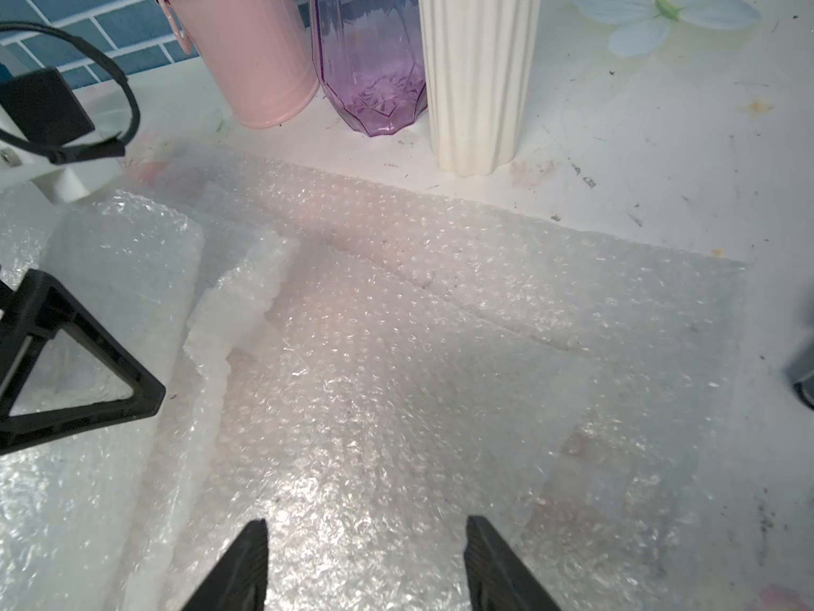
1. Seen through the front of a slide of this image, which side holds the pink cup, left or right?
left
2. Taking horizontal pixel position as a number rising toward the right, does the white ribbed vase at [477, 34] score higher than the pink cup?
yes
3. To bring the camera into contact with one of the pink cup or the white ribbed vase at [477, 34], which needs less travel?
the white ribbed vase
